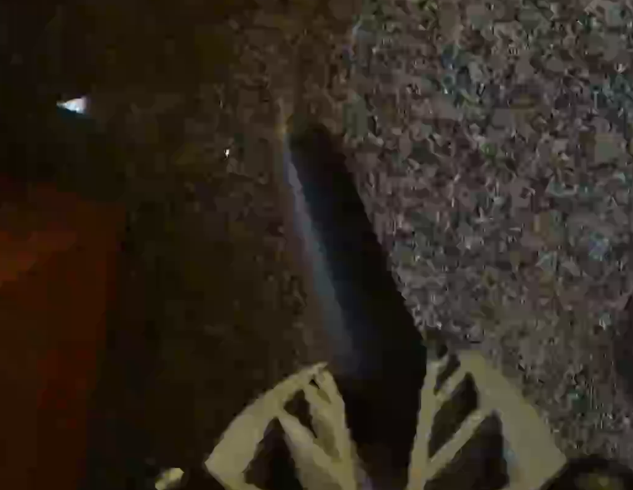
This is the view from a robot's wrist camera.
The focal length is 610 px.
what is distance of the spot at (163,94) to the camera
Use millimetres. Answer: Around 508 millimetres
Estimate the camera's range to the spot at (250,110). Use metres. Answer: Around 0.504 metres
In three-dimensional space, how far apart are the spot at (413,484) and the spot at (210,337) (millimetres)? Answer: Around 508 millimetres
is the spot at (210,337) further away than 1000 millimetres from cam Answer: No
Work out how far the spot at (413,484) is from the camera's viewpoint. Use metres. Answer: Around 0.083 metres
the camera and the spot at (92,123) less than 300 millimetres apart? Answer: No
